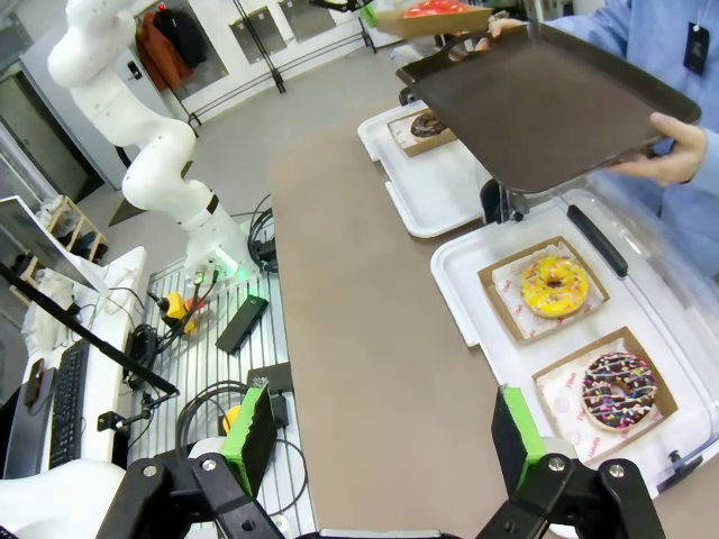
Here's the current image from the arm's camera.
pixel [285, 96] z-depth (mm) = 3505
extra depth of pixel [220, 271] over pixel [314, 490] (mm) = 516
pixel [244, 121] camera depth (mm) = 3447
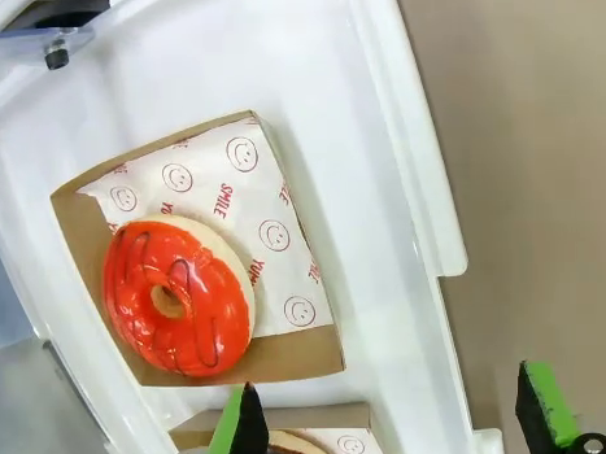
pixel [271, 21] z-depth (mm) = 203
extra depth of pixel [77, 148] over pixel [449, 122] (mm) = 62
pixel [562, 401] camera depth (mm) = 103
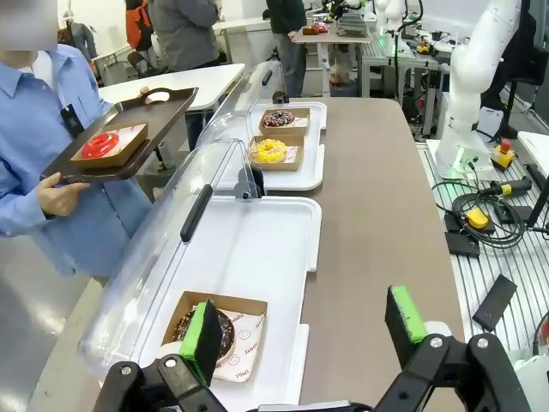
pixel [286, 336] z-depth (mm) = 436
extra depth of pixel [309, 398] over pixel [130, 311] (mm) = 55
pixel [467, 253] camera depth (mm) = 664
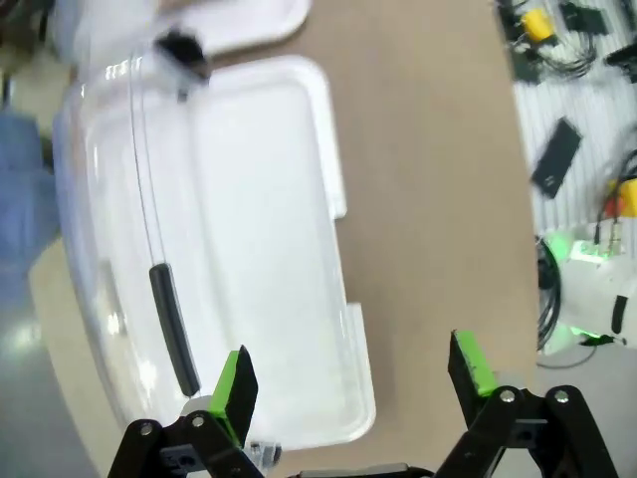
pixel [163, 193] z-depth (mm) = 401
extra depth of pixel [542, 277] over pixel [191, 172] (mm) = 143
pixel [351, 286] camera depth (mm) = 422
